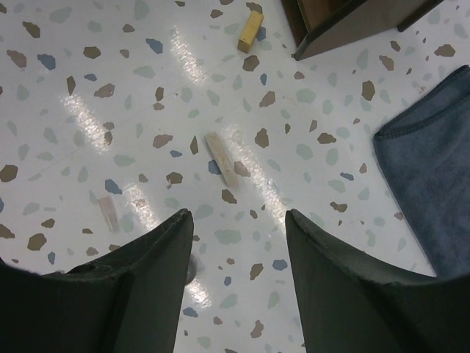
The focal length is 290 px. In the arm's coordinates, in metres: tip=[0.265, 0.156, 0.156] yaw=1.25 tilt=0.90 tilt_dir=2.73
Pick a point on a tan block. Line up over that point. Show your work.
Tan block: at (250, 31)
Spot straight below the gripper: (223, 201)
Error right in the picture: about 0.024 m
Error up in the picture: about 0.163 m
Picture right, in the arm's axes = (cos(yaw), sin(yaw)) = (cos(1.25), sin(1.25)) = (0.315, 0.949)
Picture up, in the arm's axes = (-sin(yaw), cos(yaw)) = (-0.949, 0.315)
Move = error right * picture right + error up * picture up = 0.024 * (0.315, 0.949) + 0.163 * (-0.949, 0.315) = (-0.147, 0.074) m
Goal = tip + move = (0.265, 0.156) + (-0.147, 0.074) = (0.118, 0.230) m
Distance to move = sqrt((-0.147)^2 + 0.074^2) = 0.165 m
Already lined up (within 0.02 m)? 0.165 >= 0.02, so no
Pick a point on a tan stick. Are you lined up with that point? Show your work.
Tan stick: at (222, 158)
Spot straight below the gripper: (223, 201)
Error right in the picture: about -0.002 m
Error up in the picture: about 0.042 m
Picture right, in the arm's axes = (cos(yaw), sin(yaw)) = (cos(1.25), sin(1.25)) = (0.315, 0.949)
Picture up, in the arm's axes = (-sin(yaw), cos(yaw)) = (-0.949, 0.315)
Move = error right * picture right + error up * picture up = -0.002 * (0.315, 0.949) + 0.042 * (-0.949, 0.315) = (-0.040, 0.011) m
Goal = tip + move = (0.265, 0.156) + (-0.040, 0.011) = (0.225, 0.167) m
Distance to move = sqrt((-0.040)^2 + 0.011^2) = 0.041 m
Lined up (within 0.02 m)? 0.041 >= 0.02, so no
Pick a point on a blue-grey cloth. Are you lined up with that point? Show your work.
Blue-grey cloth: at (433, 184)
Spot straight below the gripper: (223, 201)
Error right in the picture: about 0.226 m
Error up in the picture: about 0.018 m
Picture right, in the arm's axes = (cos(yaw), sin(yaw)) = (cos(1.25), sin(1.25)) = (0.315, 0.949)
Picture up, in the arm's axes = (-sin(yaw), cos(yaw)) = (-0.949, 0.315)
Move = error right * picture right + error up * picture up = 0.226 * (0.315, 0.949) + 0.018 * (-0.949, 0.315) = (0.054, 0.220) m
Goal = tip + move = (0.265, 0.156) + (0.054, 0.220) = (0.319, 0.376) m
Distance to move = sqrt(0.054^2 + 0.220^2) = 0.227 m
Lined up (within 0.02 m)? 0.227 >= 0.02, so no
